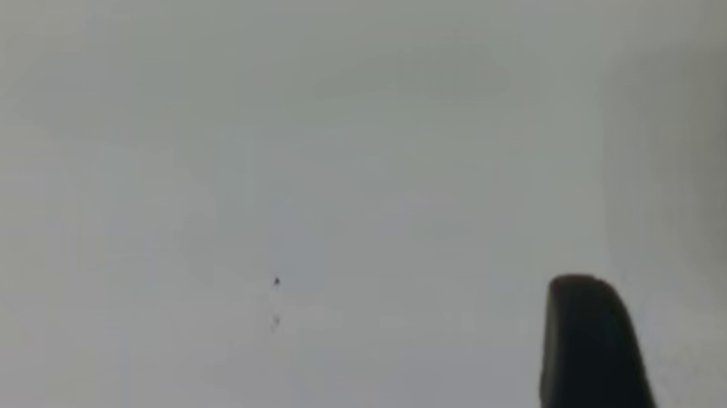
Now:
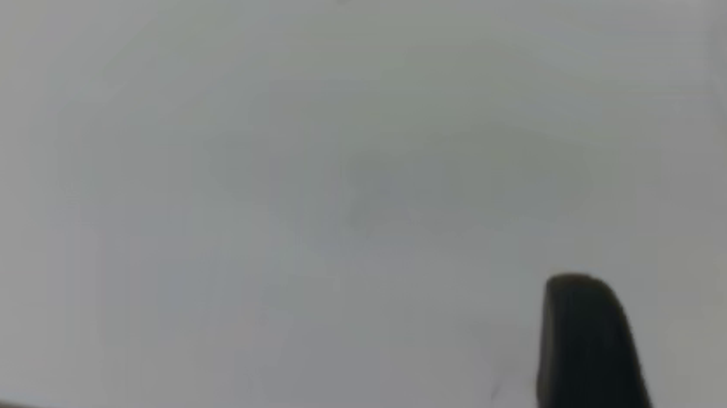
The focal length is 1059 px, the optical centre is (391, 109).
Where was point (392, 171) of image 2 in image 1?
out of view
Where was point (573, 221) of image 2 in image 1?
out of view
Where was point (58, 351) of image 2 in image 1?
out of view
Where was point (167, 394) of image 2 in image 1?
out of view
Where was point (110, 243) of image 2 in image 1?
out of view
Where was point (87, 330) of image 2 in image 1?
out of view
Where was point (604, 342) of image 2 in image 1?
on the gripper
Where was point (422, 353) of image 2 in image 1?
out of view
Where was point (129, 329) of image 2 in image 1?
out of view
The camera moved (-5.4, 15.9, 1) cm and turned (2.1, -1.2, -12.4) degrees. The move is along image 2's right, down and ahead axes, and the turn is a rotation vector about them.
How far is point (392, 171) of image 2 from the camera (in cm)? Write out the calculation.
In image 1: out of view, so can't triangulate
Depth ~ 45.2 cm
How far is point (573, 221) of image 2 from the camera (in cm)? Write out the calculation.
In image 1: out of view, so can't triangulate
Depth ~ 44.2 cm
